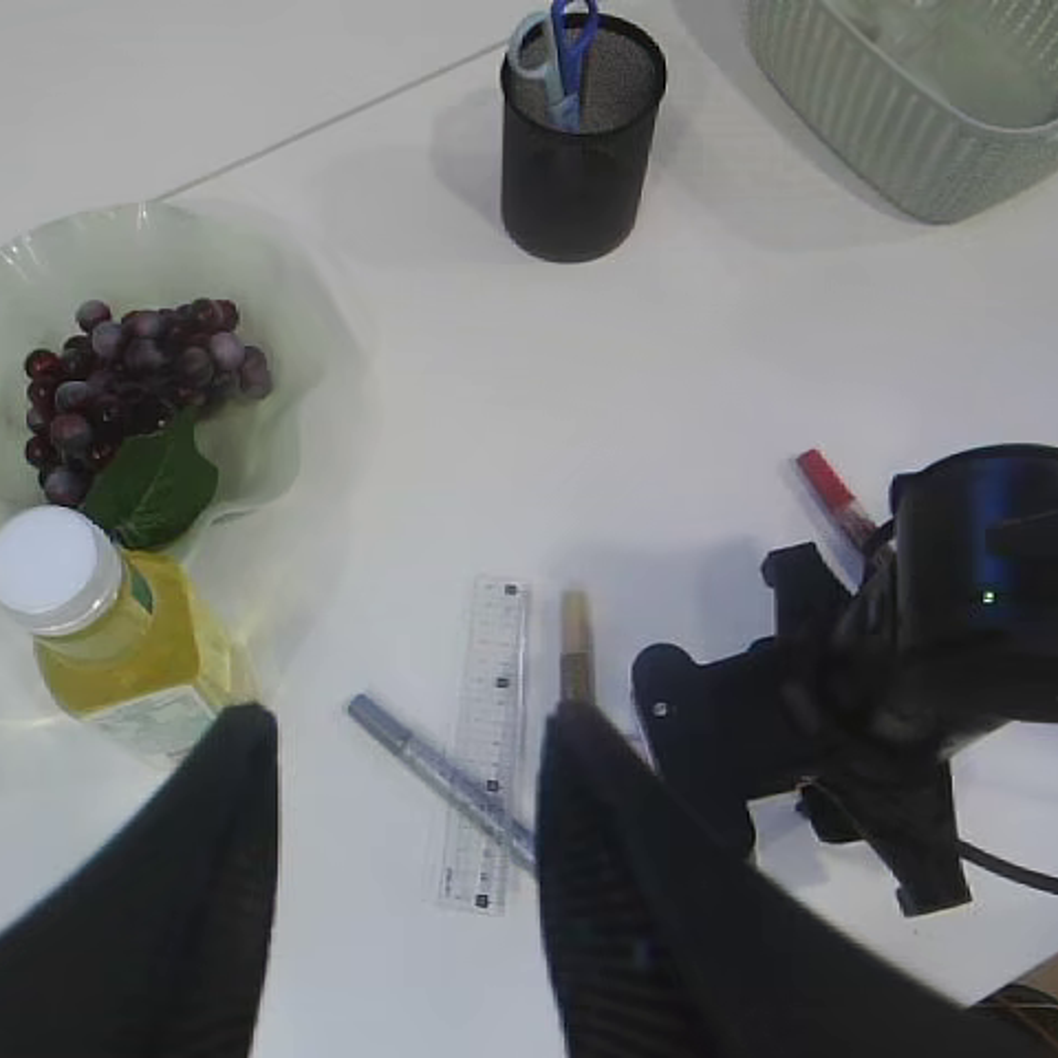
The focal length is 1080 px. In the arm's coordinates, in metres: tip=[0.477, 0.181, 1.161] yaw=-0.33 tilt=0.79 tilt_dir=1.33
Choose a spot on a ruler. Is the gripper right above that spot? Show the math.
Ruler: at (486, 739)
Going straight down, the gripper lands at: (471, 926)
Error right in the image ≈ 0.009 m
Error up in the image ≈ 0.081 m
Image right, in the arm's axes = (cos(yaw), sin(yaw)) = (cos(-0.33), sin(-0.33)) = (0.946, -0.324)
Image up, in the arm's axes = (-sin(yaw), cos(yaw)) = (0.324, 0.946)
Move = error right * image right + error up * image up = 0.009 * (0.946, -0.324) + 0.081 * (0.324, 0.946) = (0.035, 0.074) m
New position = tip + move = (0.477, 0.181) + (0.035, 0.074) = (0.512, 0.255) m
Distance to move = sqrt(0.035^2 + 0.074^2) = 0.082 m
Lined up (within 0.02 m)? 0.082 >= 0.02, so no
